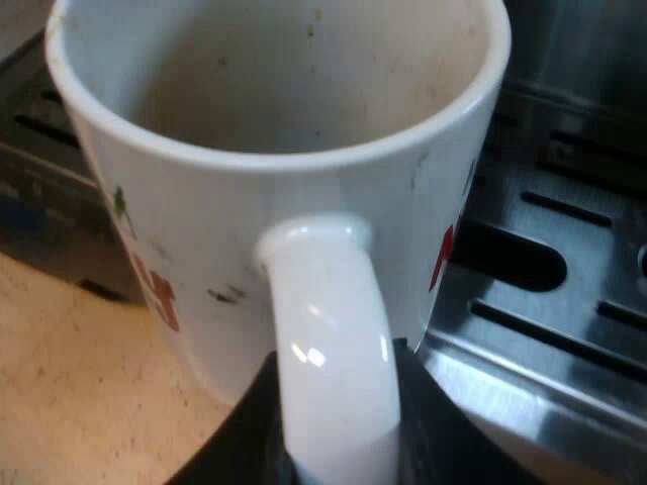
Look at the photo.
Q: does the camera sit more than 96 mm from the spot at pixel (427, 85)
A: yes
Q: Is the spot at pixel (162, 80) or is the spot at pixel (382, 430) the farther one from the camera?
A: the spot at pixel (162, 80)
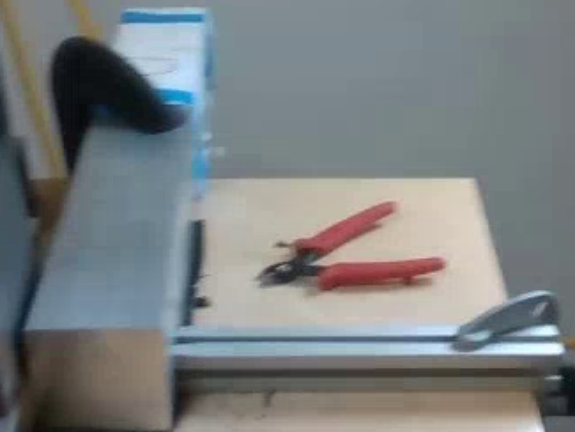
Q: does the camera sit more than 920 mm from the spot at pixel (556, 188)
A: yes
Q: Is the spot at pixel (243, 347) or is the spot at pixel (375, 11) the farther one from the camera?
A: the spot at pixel (375, 11)
